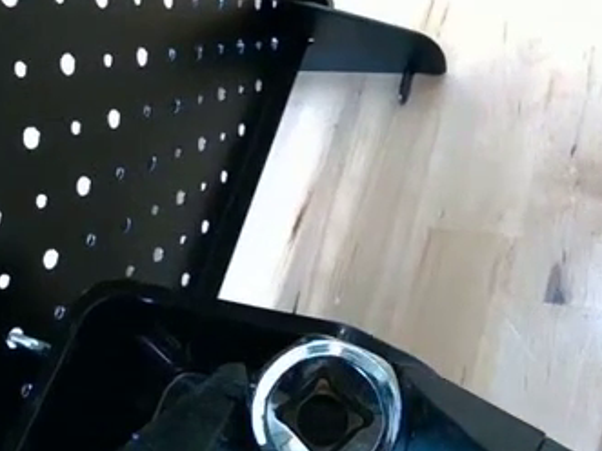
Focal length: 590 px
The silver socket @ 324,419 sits 0.9 cm from the gripper's fingertips.
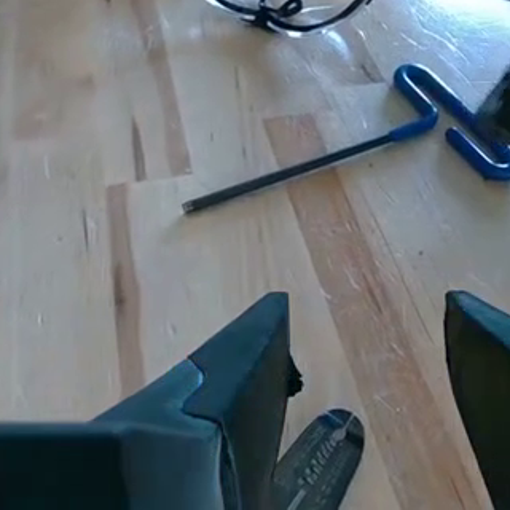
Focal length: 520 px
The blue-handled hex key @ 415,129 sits 20.8 cm from the gripper's fingertips.
